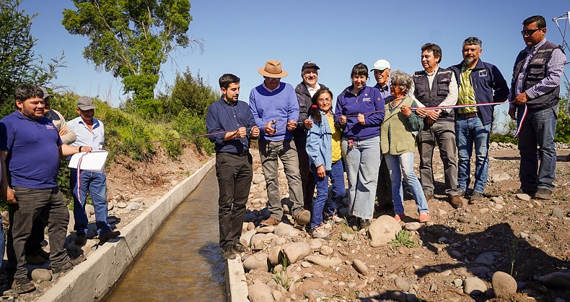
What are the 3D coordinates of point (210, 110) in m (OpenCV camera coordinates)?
(-0.91, -0.49, 4.71)

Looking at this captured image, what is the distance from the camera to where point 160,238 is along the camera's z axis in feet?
21.6

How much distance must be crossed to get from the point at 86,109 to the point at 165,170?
7.56 meters

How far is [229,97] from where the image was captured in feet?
15.4

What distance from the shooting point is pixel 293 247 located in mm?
4273

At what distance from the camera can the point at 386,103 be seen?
16.6ft

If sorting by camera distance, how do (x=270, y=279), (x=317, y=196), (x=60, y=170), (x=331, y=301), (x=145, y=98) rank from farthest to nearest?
(x=145, y=98) > (x=60, y=170) > (x=317, y=196) > (x=270, y=279) > (x=331, y=301)

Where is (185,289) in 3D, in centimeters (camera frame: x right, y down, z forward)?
(-118, 165, 461)

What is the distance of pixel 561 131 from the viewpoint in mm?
17312

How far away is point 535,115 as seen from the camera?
4.73 m

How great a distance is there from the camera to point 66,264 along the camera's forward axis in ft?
13.8

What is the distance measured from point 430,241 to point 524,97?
213 centimetres

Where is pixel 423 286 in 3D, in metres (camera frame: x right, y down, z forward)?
(1.22, 1.19, 3.40)

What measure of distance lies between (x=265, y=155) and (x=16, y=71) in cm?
421

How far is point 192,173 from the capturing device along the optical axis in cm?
1241

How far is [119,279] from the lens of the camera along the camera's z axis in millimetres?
4926

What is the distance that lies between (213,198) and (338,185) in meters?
5.24

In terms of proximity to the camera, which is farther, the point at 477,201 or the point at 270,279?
the point at 477,201

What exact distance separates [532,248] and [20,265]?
16.4ft

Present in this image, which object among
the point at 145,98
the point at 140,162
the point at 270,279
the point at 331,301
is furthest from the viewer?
the point at 145,98

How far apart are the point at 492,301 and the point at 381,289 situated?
904 mm

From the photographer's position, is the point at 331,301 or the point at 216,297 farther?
the point at 216,297

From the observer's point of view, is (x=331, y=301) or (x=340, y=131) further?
(x=340, y=131)
